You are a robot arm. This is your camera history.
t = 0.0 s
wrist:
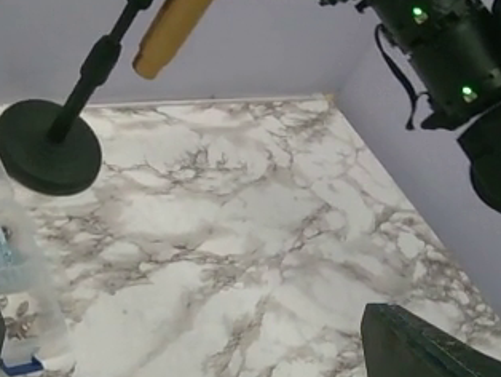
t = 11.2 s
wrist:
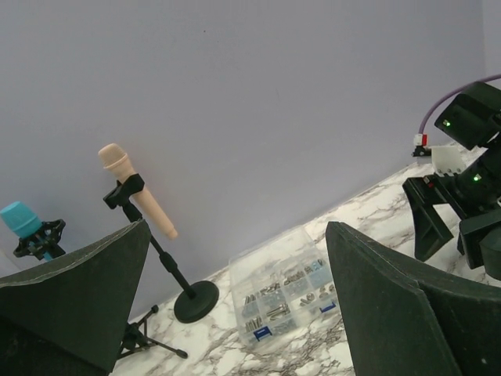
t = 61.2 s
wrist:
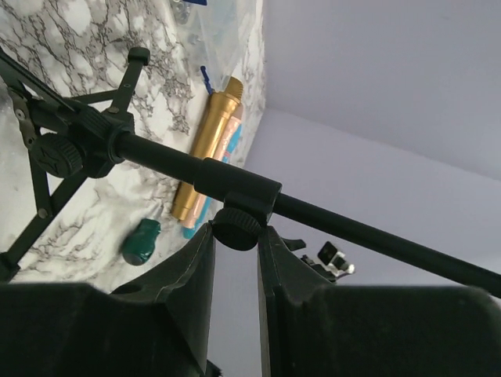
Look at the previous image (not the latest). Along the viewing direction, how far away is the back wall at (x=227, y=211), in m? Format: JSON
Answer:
{"result_m": 0.728}
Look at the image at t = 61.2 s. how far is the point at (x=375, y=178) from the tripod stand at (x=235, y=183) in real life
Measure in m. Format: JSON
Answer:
{"result_m": 0.978}
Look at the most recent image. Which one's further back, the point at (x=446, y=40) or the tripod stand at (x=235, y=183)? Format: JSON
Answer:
{"result": "point at (x=446, y=40)"}
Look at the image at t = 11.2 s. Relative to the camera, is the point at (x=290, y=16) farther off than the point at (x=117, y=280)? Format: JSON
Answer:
{"result": true}
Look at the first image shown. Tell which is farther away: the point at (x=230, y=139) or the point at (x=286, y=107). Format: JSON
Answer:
{"result": "point at (x=286, y=107)"}
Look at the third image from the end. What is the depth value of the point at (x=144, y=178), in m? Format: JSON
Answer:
{"result_m": 0.677}
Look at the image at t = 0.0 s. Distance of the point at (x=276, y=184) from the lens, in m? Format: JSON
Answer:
{"result_m": 0.794}
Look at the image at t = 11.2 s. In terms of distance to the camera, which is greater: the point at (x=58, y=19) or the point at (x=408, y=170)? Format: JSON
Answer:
{"result": "point at (x=408, y=170)"}
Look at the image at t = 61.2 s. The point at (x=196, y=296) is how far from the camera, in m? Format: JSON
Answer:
{"result_m": 0.093}
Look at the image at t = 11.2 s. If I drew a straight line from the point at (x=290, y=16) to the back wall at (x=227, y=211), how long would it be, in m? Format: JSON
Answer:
{"result_m": 0.439}
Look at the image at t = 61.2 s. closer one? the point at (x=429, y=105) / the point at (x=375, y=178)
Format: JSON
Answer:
{"result": "point at (x=429, y=105)"}
